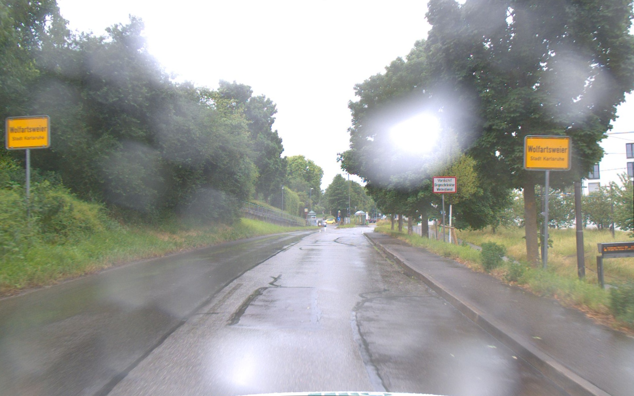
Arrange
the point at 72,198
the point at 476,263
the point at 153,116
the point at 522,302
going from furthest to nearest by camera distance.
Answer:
1. the point at 153,116
2. the point at 72,198
3. the point at 476,263
4. the point at 522,302

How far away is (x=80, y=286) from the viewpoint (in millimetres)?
11459

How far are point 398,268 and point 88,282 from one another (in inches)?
273

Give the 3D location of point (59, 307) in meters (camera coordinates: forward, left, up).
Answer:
(10.41, 5.12, -2.10)

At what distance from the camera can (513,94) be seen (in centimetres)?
1203

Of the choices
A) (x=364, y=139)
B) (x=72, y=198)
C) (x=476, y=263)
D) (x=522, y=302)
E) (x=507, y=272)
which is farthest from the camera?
(x=364, y=139)

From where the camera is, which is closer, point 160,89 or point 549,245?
point 549,245

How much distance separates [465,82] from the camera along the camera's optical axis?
1264 centimetres

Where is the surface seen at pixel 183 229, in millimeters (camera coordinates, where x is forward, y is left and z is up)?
(22037, 5748, -1356)

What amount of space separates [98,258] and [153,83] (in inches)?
310

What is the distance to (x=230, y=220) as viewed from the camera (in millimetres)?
31363

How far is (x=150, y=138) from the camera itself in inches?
706

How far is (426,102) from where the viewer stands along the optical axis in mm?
30002

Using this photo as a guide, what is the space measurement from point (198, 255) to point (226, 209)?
990 cm

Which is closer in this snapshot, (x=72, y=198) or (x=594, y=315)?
(x=594, y=315)

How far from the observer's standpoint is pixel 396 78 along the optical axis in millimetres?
31271

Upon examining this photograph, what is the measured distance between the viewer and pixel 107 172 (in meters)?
15.8

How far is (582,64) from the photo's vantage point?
551 inches

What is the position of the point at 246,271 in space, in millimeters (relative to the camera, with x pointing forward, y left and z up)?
(11588, 1635, -1592)

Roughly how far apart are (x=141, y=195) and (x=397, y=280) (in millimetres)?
10698

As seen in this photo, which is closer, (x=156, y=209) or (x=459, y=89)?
(x=459, y=89)

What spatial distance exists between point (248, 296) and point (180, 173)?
40.9 feet

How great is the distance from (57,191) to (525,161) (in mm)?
12094
